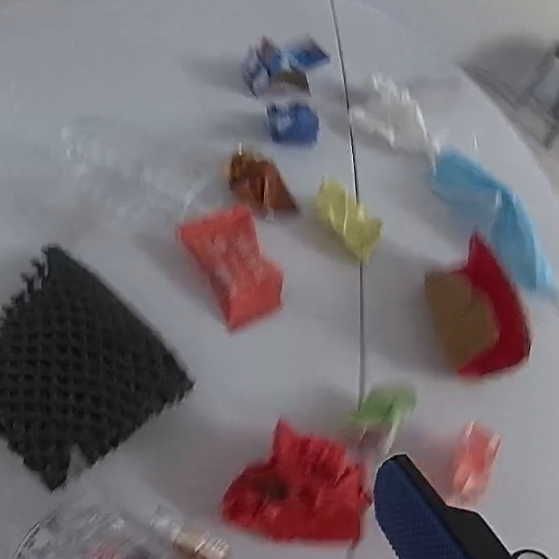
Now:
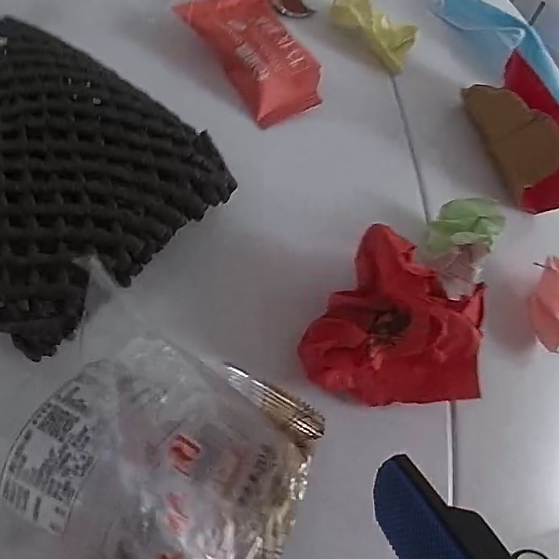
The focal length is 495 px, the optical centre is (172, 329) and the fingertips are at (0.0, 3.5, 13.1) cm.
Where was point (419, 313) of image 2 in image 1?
[299, 486]
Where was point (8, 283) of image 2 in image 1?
[36, 447]
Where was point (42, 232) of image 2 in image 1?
[60, 416]
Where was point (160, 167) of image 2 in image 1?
[136, 380]
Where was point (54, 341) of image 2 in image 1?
[61, 482]
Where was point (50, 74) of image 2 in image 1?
[74, 304]
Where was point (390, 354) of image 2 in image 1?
[283, 509]
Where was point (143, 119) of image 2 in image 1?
[130, 344]
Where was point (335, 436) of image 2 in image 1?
out of view
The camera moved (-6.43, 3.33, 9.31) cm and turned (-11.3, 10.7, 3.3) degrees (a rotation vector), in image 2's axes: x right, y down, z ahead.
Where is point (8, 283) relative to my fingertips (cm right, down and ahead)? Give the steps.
Same point in image 1: (36, 447)
Lens distortion: too large to triangulate
Depth ≈ 14.6 cm
Right of the camera ≈ -5.0 cm
Down from the camera ≈ -1.4 cm
From the fingertips = (right, down, depth) - fingertips = (-5.0, -1.4, 14.6) - (0.0, 3.5, 13.1) = (-5.0, -4.9, 1.5) cm
Would closing now pinch that exact spot? no
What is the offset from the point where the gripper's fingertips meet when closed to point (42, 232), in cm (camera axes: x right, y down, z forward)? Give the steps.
Same point in image 1: (60, 416)
Lens distortion: too large to triangulate
Depth ≈ 15.1 cm
Right of the camera ≈ -4.1 cm
Down from the camera ≈ -3.1 cm
From the fingertips = (right, down, depth) - fingertips = (-4.1, -3.1, 15.1) - (0.0, 3.5, 13.1) = (-4.1, -6.6, 2.0) cm
Would closing now pinch that exact spot? no
